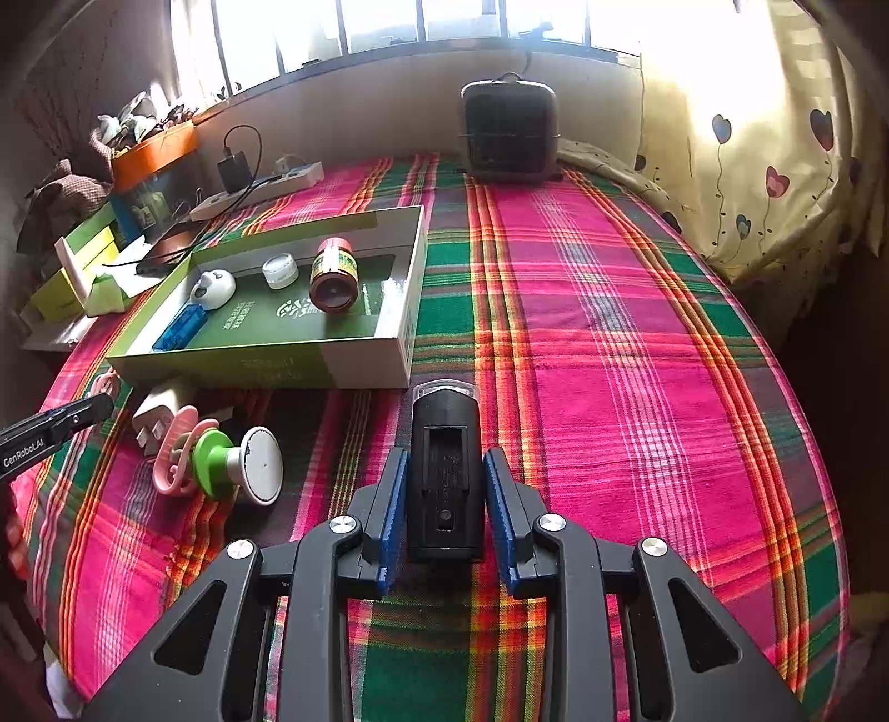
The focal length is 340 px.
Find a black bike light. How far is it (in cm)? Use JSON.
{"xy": [445, 478], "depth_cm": 10.7}
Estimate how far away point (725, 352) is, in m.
0.17
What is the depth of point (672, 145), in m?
0.36
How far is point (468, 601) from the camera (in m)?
0.10
